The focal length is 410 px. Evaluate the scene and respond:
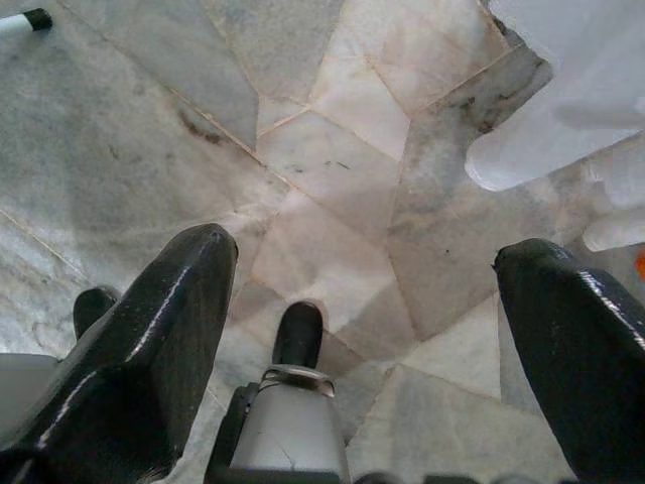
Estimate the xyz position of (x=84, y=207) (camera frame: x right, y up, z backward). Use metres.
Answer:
(-0.373, 0.048, -0.638)

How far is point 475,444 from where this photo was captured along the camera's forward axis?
2.168ft

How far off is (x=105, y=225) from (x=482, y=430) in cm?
68.9

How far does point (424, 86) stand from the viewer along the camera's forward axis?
2.228ft

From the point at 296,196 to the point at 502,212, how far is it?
34.2 cm

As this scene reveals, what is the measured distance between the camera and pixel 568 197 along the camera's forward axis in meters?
0.683

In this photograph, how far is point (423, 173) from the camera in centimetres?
67.2

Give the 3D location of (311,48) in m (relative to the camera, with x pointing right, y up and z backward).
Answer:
(-0.016, 0.311, -0.671)

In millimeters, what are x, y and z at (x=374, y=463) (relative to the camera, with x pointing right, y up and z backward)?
(85, -362, -651)

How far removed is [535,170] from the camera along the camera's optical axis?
56.4cm

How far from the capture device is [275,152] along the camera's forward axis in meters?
0.661

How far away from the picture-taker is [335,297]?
65.7cm

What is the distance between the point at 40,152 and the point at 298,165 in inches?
16.01

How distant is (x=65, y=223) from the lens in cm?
63.5

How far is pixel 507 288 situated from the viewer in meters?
0.098

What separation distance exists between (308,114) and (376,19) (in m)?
0.200

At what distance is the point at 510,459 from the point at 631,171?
1.581ft

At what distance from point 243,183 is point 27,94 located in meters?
0.367
